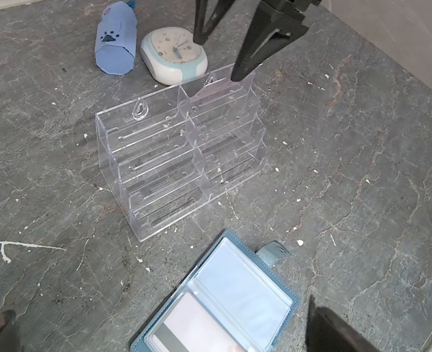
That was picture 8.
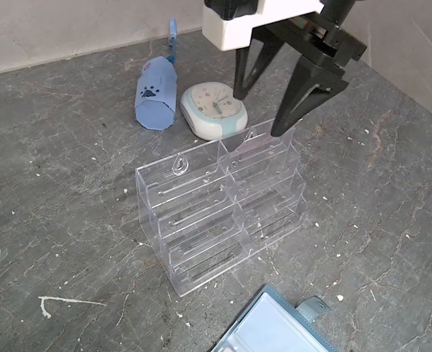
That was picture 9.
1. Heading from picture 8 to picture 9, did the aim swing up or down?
up
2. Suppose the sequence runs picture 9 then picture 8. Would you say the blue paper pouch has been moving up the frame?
yes
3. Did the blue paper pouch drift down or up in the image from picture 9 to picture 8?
up
